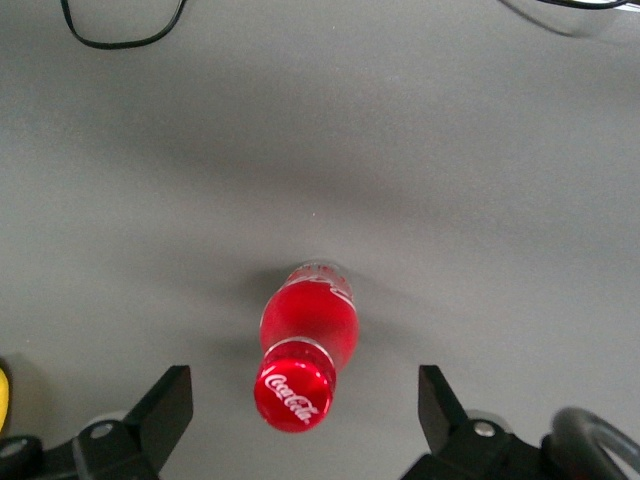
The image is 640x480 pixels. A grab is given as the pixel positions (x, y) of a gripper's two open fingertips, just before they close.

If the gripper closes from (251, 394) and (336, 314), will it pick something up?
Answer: Yes

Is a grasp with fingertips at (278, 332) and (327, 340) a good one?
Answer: No

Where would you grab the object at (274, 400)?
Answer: [[239, 348], [360, 373]]

